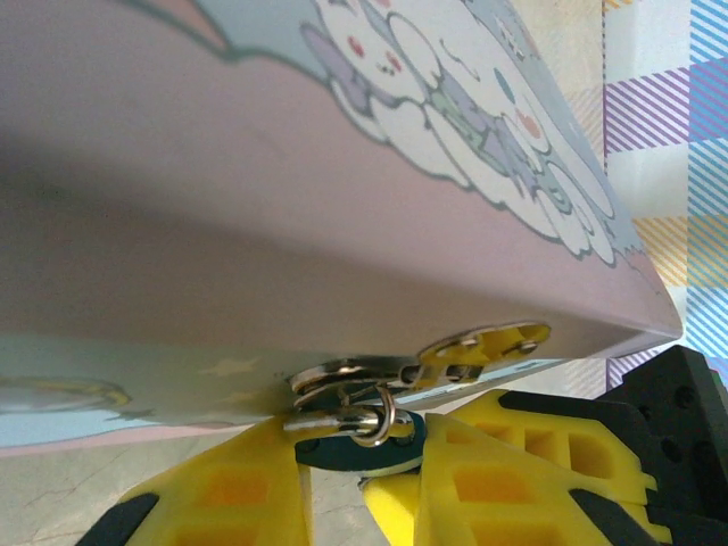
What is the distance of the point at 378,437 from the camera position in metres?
0.075

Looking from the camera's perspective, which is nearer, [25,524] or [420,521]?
[420,521]

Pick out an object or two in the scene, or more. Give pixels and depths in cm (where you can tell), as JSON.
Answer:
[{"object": "metal hasp", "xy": [478, 347], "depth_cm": 7.4}, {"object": "pale blue tin", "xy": [286, 172]}, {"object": "thin silvery shackle", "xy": [375, 420], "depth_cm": 7.5}, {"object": "padlock", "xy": [340, 449], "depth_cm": 8.3}]

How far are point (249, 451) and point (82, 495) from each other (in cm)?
8.7

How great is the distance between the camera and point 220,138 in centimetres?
3.5

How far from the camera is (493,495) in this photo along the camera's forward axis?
7.0 centimetres

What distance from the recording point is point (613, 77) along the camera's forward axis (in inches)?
22.42

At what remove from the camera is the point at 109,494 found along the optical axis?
13.3 centimetres

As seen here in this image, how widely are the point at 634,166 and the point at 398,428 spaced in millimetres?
623

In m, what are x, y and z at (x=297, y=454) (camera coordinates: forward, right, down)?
(0.074, -0.010, 0.030)

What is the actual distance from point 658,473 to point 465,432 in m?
0.069

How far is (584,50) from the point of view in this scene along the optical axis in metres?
0.458

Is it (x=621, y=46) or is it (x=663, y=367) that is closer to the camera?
(x=663, y=367)

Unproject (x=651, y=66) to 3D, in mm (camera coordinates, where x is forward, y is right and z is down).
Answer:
(541, 360, -255)

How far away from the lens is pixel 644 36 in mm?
541

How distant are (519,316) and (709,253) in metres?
0.615

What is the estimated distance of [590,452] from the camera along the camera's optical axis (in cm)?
11.4

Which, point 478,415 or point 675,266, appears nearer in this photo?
point 478,415
